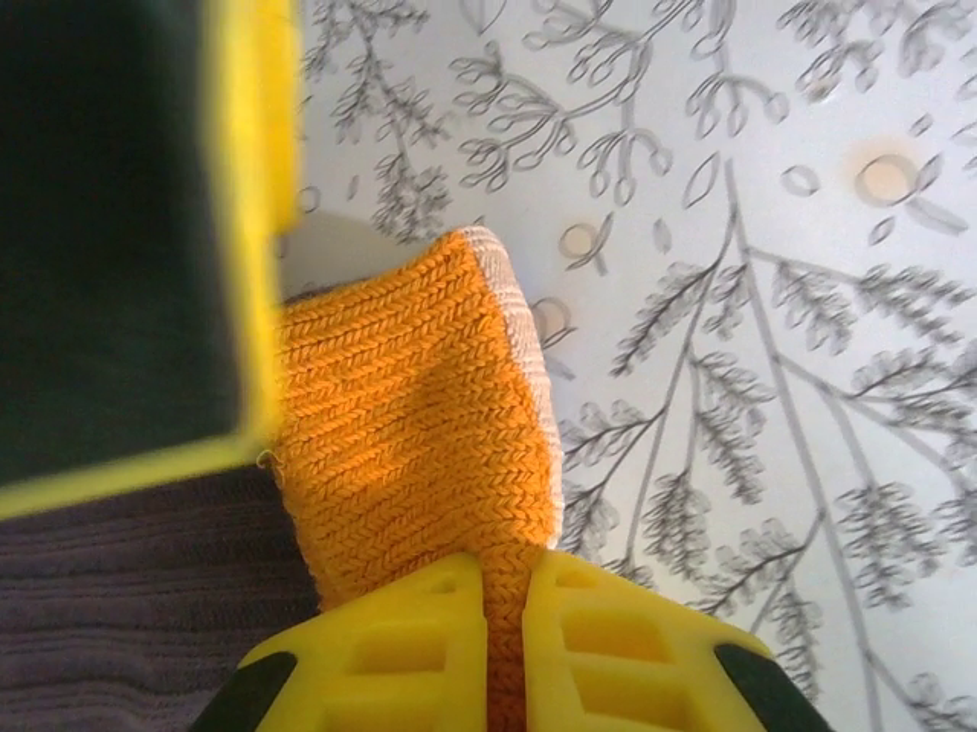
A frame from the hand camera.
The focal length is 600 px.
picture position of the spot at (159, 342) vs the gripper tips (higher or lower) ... higher
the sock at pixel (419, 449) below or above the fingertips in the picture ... above
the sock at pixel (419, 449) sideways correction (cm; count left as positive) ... 1.4
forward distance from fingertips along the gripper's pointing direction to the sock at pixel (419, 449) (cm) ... 1.3
